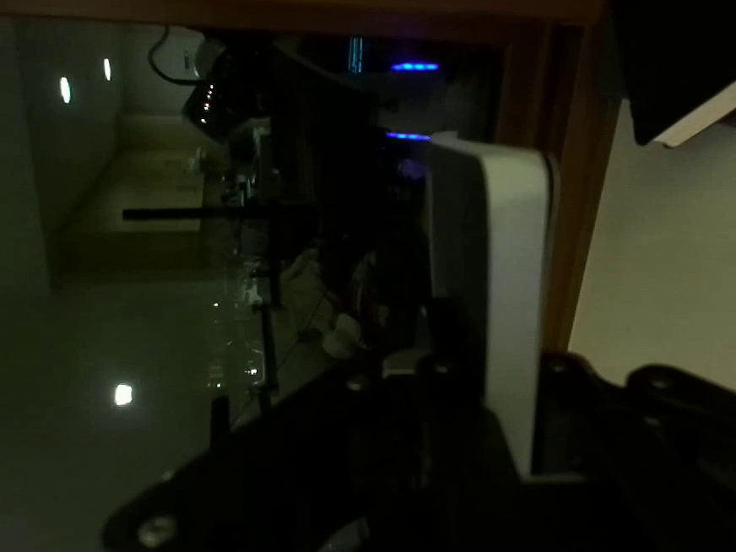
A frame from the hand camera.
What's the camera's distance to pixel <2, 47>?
3.475 meters
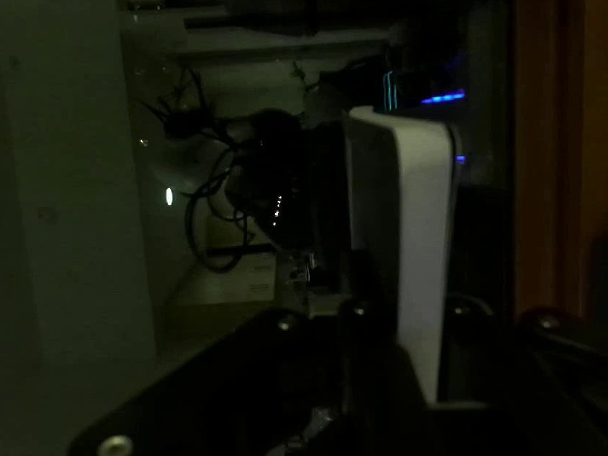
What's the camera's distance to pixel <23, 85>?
3.916 meters
